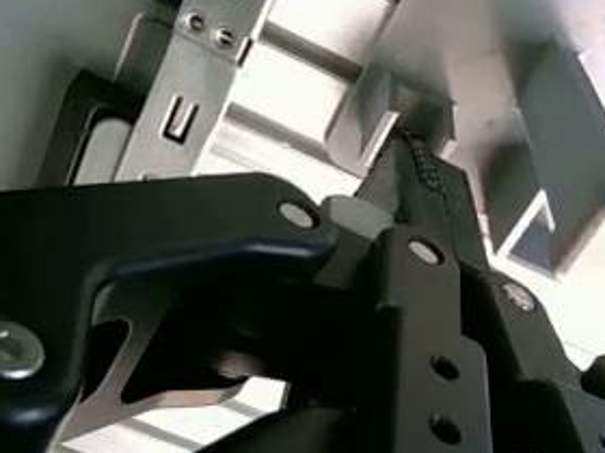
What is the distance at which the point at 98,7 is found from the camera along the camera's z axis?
0.196m

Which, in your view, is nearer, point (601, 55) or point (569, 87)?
point (569, 87)

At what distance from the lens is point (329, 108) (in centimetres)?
37.3

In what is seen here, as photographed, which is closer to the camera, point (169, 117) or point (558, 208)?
point (169, 117)

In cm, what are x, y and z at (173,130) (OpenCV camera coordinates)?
(-2.9, -2.2, 19.6)

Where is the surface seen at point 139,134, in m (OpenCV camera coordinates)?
(-0.037, -0.021, 0.197)

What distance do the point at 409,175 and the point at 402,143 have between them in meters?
0.012

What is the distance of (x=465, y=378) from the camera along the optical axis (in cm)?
9.7

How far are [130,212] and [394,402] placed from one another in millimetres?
40

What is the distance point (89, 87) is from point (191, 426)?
0.307m

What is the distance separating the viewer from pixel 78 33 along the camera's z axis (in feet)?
0.655

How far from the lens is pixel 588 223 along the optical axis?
22.9 cm

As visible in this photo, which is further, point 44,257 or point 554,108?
point 554,108

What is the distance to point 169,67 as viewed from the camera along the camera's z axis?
0.618ft

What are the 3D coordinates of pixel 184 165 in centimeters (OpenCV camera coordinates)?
(-2.7, -1.4, 20.1)

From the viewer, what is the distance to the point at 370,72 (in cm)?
35.7

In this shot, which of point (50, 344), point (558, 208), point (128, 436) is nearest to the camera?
point (50, 344)

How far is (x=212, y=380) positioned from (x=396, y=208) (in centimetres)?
4.8

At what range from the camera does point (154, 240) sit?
0.101 metres

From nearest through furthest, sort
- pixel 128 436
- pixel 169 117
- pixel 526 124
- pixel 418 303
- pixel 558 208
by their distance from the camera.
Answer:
pixel 418 303, pixel 169 117, pixel 558 208, pixel 526 124, pixel 128 436

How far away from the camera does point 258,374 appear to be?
0.388 feet

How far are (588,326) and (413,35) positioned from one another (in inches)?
6.93

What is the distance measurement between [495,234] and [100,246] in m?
0.283
